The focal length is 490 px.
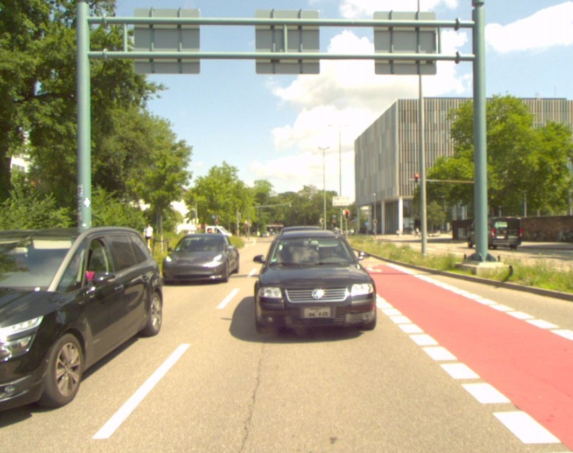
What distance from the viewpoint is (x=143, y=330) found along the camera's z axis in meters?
6.60

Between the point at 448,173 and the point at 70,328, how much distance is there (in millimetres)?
50247

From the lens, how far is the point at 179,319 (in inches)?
358

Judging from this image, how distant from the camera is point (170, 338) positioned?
7.52 metres

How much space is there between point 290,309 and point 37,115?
19.6m

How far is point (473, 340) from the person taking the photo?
6.81 m

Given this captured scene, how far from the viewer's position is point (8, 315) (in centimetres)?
416

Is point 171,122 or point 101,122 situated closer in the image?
point 101,122

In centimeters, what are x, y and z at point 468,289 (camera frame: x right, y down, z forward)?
(427, 149, 1156)

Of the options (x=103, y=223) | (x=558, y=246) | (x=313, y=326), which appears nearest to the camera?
(x=313, y=326)

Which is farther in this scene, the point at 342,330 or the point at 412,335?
the point at 412,335

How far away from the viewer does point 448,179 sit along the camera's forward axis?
51.7 metres

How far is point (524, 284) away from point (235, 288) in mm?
7148

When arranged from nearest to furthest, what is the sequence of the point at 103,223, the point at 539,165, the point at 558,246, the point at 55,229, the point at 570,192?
the point at 55,229, the point at 103,223, the point at 558,246, the point at 539,165, the point at 570,192

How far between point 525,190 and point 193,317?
58.8 meters

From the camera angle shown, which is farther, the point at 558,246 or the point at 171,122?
the point at 171,122

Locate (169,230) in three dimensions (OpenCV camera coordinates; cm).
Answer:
(-1131, 44, 4703)

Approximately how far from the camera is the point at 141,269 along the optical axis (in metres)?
7.16

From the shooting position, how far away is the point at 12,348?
12.7 feet

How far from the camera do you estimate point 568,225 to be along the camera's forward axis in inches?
1603

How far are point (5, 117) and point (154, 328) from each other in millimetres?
18592

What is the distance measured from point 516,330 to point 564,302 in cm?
246

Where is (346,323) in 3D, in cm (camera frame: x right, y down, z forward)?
(75, 125, 627)
